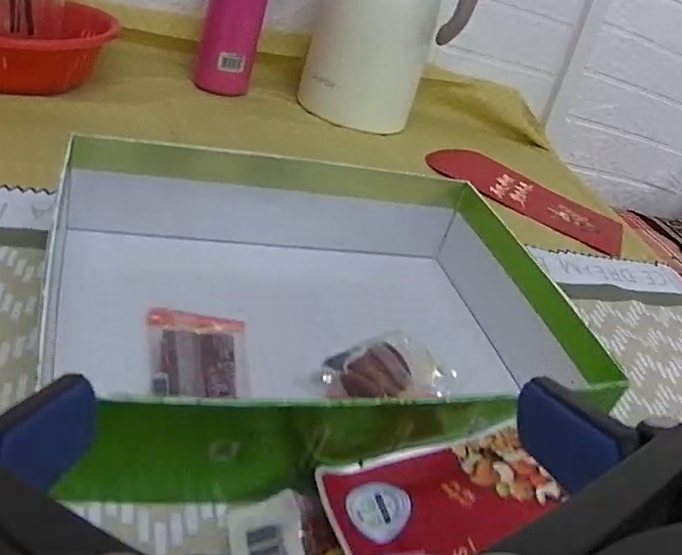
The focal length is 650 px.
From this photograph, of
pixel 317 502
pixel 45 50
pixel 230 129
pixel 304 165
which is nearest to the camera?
pixel 317 502

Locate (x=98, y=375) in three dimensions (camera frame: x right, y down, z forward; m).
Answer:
(-0.120, 0.050, 0.305)

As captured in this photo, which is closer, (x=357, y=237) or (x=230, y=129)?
(x=357, y=237)

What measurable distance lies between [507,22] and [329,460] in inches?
27.83

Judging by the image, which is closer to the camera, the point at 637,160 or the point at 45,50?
the point at 45,50

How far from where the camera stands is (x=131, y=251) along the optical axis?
396 millimetres

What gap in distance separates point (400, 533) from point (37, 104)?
1.608ft

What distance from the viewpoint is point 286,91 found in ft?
2.413

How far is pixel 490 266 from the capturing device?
0.432 metres

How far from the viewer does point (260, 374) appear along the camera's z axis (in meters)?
0.342

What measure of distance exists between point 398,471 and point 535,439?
147 millimetres

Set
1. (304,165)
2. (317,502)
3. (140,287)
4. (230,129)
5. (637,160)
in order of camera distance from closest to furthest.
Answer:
(317,502), (140,287), (304,165), (230,129), (637,160)

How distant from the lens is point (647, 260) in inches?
24.60

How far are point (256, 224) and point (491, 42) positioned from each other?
53.1 cm

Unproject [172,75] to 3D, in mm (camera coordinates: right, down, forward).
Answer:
(-188, -223, 679)

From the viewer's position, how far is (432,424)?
27.1 cm

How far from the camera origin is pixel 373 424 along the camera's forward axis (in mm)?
260

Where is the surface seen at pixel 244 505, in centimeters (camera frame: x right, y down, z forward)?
(-4.2, 10.1, 27.3)

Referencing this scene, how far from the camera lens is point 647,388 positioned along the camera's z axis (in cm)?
43.3

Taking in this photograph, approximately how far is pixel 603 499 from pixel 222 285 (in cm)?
33.9

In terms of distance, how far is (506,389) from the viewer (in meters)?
0.387

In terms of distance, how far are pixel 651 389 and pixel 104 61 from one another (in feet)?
2.056

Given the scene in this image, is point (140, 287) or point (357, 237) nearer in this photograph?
point (140, 287)
